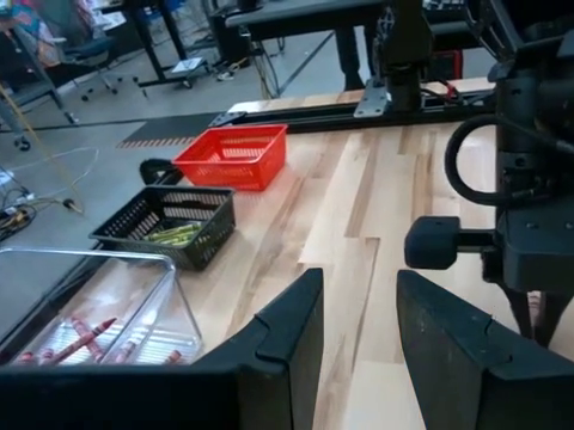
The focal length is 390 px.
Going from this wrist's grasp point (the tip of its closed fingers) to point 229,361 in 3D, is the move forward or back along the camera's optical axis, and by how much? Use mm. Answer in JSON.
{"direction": "back", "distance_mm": 48}

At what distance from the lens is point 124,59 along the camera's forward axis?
215.81 inches

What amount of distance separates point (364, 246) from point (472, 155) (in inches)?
8.77

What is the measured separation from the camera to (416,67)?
0.583 metres

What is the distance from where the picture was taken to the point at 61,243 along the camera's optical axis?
7.696 ft

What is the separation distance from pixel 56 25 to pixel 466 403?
593.6 cm

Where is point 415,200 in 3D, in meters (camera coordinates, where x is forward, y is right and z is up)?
(0.468, 0.160, 0.019)

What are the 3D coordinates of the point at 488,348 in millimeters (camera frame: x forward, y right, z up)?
(60, 33, -22)

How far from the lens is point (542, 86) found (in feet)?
0.667

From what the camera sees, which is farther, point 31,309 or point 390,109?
point 390,109

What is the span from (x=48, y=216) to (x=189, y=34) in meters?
3.218

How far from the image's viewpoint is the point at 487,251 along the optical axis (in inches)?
10.43

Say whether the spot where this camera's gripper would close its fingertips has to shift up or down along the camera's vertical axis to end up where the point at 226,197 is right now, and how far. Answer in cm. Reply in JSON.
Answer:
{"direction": "up", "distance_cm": 4.2}

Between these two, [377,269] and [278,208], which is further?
[278,208]

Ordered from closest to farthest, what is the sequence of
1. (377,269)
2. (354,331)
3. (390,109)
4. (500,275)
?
(500,275) < (354,331) < (377,269) < (390,109)

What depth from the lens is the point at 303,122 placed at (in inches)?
27.57

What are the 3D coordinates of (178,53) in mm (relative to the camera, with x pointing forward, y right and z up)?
(4615, -1236, 1871)

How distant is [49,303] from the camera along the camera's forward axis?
0.469m

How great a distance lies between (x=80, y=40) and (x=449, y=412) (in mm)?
5909

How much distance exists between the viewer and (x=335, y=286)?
15.47 inches

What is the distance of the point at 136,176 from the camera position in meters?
2.808

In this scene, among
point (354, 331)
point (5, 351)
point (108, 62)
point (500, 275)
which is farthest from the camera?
point (108, 62)

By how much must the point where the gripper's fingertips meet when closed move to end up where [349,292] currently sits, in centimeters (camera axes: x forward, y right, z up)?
(27.4, 4.2, -5.7)

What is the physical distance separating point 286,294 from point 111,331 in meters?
0.400

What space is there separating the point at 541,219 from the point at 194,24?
215.09 inches

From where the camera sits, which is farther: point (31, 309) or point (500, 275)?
point (31, 309)

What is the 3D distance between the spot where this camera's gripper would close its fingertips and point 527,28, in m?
0.198
